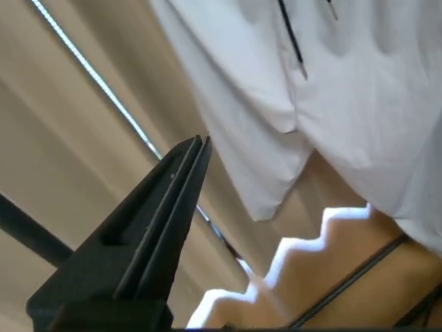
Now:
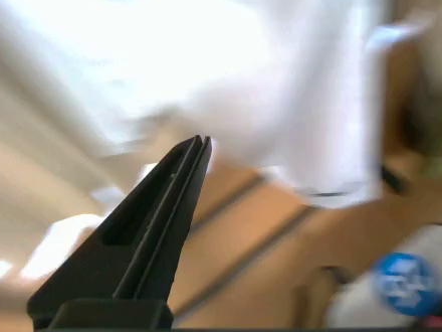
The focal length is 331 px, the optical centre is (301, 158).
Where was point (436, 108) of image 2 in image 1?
out of view
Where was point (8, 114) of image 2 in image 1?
hidden
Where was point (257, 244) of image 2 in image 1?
[386, 315]
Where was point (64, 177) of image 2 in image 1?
[212, 243]
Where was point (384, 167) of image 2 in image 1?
out of view
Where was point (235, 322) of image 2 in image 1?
out of view
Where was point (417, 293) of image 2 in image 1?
out of view
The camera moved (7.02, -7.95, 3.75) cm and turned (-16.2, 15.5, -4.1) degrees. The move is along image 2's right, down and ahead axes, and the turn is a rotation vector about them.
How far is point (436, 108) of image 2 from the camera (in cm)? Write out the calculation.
Match in image 1: out of view, so can't triangulate
Estimated depth ≈ 73.0 cm
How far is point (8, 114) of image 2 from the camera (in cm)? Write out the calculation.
Match in image 1: hidden, so can't triangulate
Estimated depth ≈ 54.5 cm
